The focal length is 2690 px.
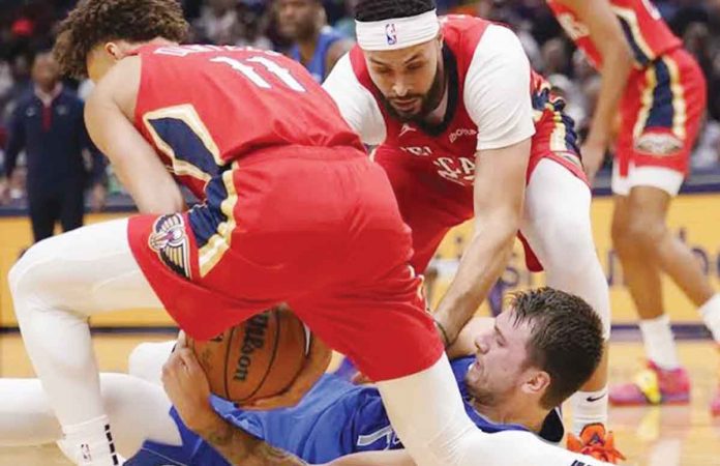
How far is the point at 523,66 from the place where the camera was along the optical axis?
8071 millimetres

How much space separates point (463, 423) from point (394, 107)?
5.15 ft

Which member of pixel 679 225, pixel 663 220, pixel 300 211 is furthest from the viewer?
pixel 679 225

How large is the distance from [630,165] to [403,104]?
4288 mm

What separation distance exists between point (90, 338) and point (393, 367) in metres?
0.72

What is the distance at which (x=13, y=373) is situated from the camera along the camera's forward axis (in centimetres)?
1376

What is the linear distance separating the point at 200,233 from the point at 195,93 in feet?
1.32

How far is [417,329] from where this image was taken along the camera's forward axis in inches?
253

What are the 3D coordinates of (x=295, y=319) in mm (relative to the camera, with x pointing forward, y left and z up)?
(6676, 160, -214)

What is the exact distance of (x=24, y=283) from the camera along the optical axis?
625cm

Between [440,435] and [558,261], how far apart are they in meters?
1.78

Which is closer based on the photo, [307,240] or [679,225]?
[307,240]

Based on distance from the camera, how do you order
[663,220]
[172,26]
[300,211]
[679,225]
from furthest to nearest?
1. [679,225]
2. [663,220]
3. [172,26]
4. [300,211]

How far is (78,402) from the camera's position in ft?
20.4

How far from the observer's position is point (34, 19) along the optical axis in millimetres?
25159

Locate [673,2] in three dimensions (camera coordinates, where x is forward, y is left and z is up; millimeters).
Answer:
(21794, -2540, 1862)

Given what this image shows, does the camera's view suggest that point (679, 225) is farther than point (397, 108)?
Yes

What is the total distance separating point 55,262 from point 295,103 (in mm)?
686

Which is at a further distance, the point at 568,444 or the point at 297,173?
the point at 568,444

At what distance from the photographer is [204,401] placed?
256 inches

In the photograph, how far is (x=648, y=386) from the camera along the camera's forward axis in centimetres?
1170

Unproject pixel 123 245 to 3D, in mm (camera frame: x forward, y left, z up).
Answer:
(6159, 540, -30)

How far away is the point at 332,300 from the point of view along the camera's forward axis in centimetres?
629
